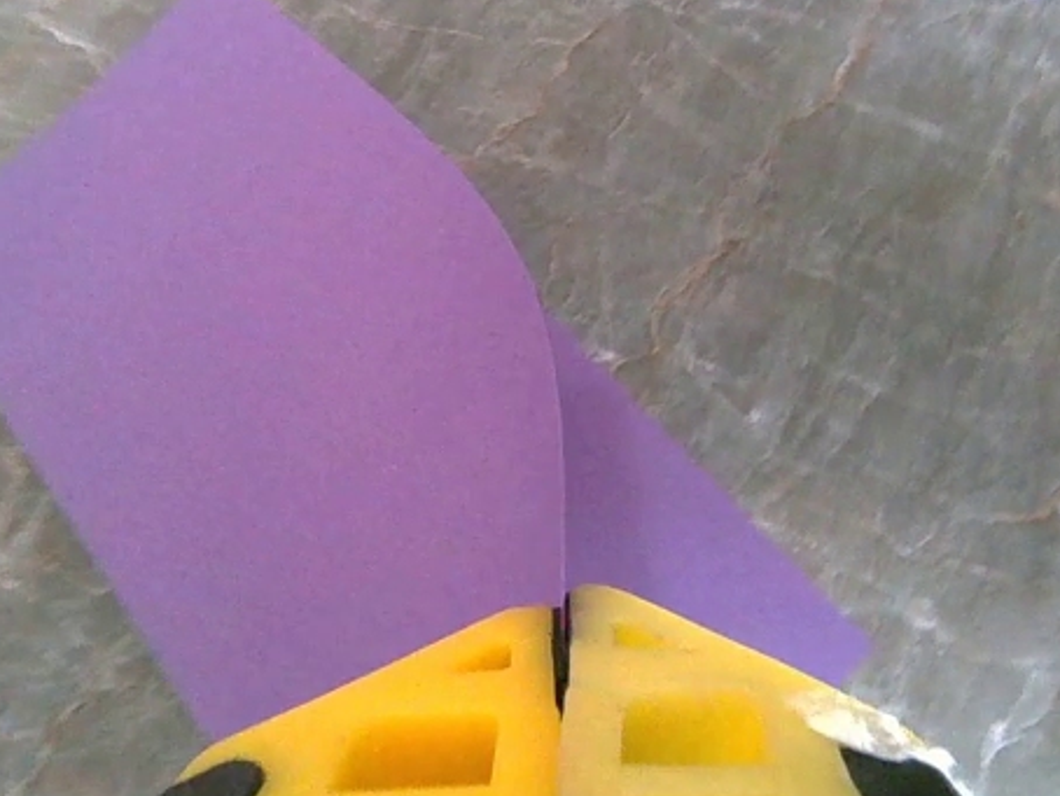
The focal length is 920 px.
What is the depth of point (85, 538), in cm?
17.2
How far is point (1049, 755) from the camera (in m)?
0.15
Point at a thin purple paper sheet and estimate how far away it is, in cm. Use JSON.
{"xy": [265, 348], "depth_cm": 18.6}
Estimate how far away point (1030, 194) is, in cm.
19.7
